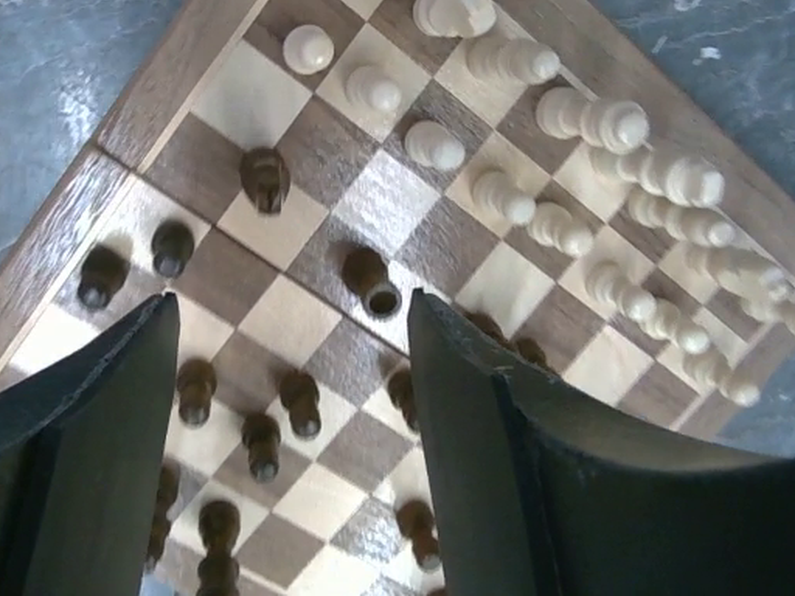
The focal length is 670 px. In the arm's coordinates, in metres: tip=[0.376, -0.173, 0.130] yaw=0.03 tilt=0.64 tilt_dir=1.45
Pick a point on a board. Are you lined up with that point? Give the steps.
Board: pixel (215, 103)
Spot straight below the gripper: (264, 211)
Gap right in the image: about -0.017 m
Gap up in the image: about 0.039 m
Image right, in the arm's axes = (cos(yaw), sin(yaw)) = (cos(0.03), sin(0.03)) = (1.000, 0.030)
Image up, in the arm's axes = (-sin(yaw), cos(yaw)) = (-0.030, 1.000)
Move = gap right * image right + gap up * image up = -0.017 * (1.000, 0.030) + 0.039 * (-0.030, 1.000) = (-0.018, 0.038) m
Target = tip + move = (0.376, -0.173) + (-0.018, 0.038) = (0.358, -0.135) m
Distance to move = sqrt((-0.018)^2 + 0.038^2) = 0.042 m
Lined up (within 0.02 m)? 0.042 >= 0.02, so no
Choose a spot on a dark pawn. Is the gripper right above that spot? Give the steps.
Dark pawn: pixel (173, 238)
Spot straight below the gripper: (264, 211)
Gap right in the image: about -0.032 m
Gap up in the image: about -0.006 m
Image right, in the arm's axes = (cos(yaw), sin(yaw)) = (cos(0.03), sin(0.03)) = (1.000, 0.030)
Image up, in the arm's axes = (-sin(yaw), cos(yaw)) = (-0.030, 1.000)
Move = gap right * image right + gap up * image up = -0.032 * (1.000, 0.030) + (-0.006) * (-0.030, 1.000) = (-0.032, -0.007) m
Target = tip + move = (0.376, -0.173) + (-0.032, -0.007) = (0.344, -0.180) m
Distance to move = sqrt((-0.032)^2 + (-0.007)^2) = 0.033 m
Lined up (within 0.02 m)? 0.033 >= 0.02, so no
